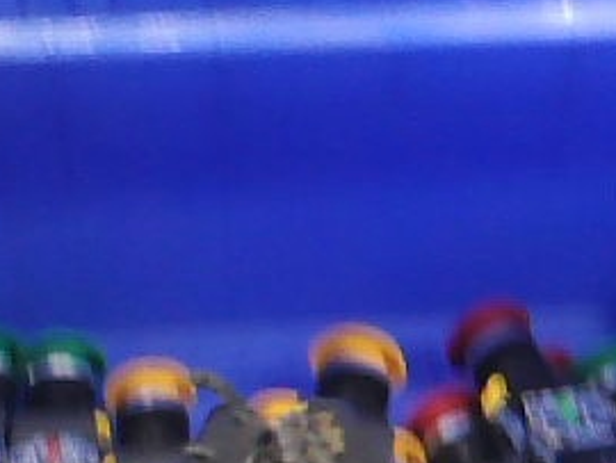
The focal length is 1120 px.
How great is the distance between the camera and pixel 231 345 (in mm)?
515

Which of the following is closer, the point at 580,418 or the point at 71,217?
the point at 580,418

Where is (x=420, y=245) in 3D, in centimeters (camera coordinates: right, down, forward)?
(5.0, 0.6, 49.9)

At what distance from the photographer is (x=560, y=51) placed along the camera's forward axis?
44.2 centimetres

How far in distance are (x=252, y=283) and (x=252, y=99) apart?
0.099 meters

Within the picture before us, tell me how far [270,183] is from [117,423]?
0.116 meters

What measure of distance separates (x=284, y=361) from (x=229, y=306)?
1.39 inches

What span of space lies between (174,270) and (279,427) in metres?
0.387

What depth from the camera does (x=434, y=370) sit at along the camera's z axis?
0.511 m

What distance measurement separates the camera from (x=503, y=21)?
44.1cm

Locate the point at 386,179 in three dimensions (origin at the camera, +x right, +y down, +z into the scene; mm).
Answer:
(33, -22, 471)

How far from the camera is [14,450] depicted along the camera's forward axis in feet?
1.417

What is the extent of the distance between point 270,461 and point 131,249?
386mm

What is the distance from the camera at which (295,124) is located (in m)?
0.448

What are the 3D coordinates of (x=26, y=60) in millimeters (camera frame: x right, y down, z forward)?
(-105, -64, 417)

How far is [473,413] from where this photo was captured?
0.452m

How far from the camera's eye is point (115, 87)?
427 mm

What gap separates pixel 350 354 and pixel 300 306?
7.8cm

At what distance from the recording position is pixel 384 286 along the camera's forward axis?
511mm

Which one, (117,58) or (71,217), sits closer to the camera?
(117,58)
